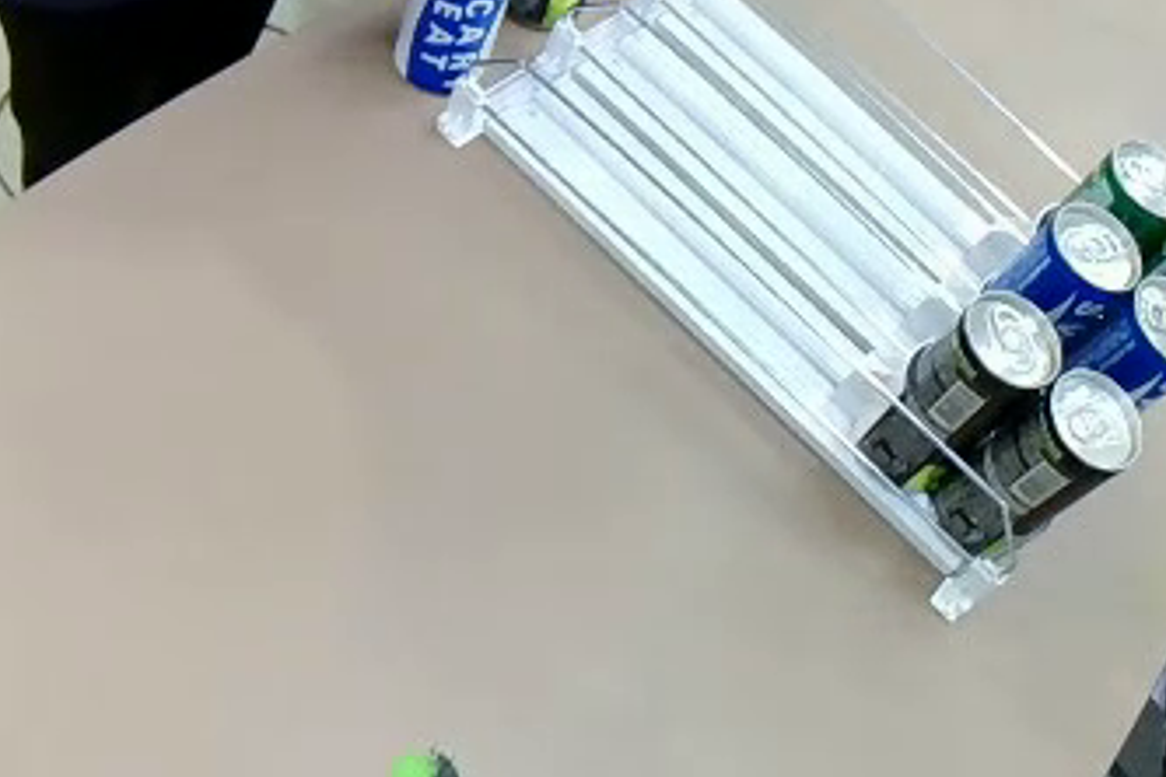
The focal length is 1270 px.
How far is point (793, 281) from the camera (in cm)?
69.4
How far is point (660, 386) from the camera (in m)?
0.639
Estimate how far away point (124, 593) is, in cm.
49.3
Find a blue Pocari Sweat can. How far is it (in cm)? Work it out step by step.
Location: (1076, 271)
Opposite edges: (1034, 238), (1117, 307)
Apparent span = √((1117 - 1034)² + (307 - 238)²) = 108 px
Physical span ≈ 5.3 cm
Depth = focal length · physical span / apparent span = 1270 · 5.3 / 108 = 62.3 cm
